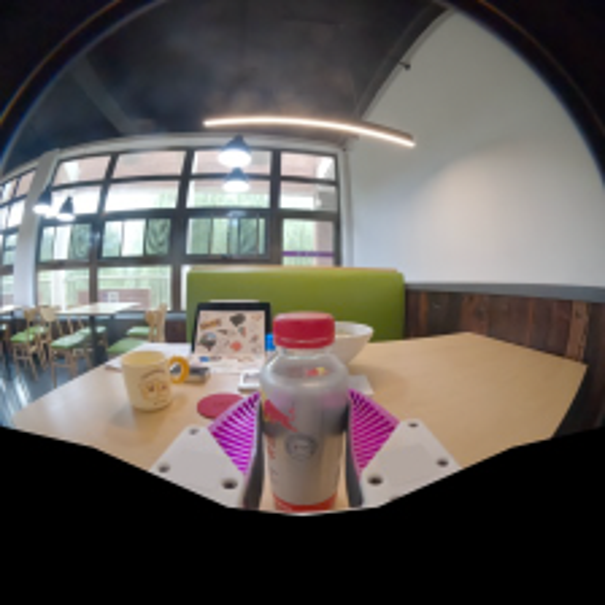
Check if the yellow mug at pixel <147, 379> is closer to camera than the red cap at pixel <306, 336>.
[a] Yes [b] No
b
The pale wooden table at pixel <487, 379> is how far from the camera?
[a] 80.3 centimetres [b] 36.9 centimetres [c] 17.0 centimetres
b
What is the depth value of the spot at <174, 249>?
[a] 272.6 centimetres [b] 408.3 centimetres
a
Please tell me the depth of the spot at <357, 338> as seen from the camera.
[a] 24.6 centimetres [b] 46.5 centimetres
b
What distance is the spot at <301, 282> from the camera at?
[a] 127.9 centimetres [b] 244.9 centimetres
a
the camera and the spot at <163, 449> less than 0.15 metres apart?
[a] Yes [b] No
b
